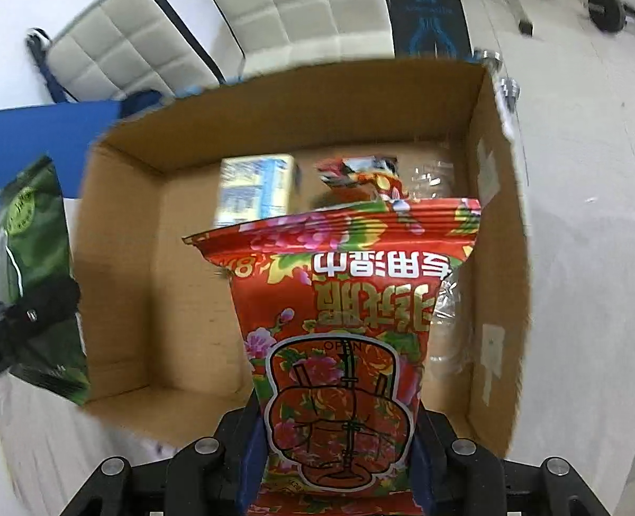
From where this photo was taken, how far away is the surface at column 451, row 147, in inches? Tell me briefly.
Estimated at 10.1 inches.
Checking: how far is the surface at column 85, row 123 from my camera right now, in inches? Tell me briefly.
Roughly 24.4 inches.
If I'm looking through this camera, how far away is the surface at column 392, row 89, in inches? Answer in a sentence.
It's 7.9 inches away.
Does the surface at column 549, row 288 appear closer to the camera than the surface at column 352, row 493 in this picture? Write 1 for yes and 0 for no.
0
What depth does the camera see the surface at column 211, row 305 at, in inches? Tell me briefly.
11.7 inches, roughly.
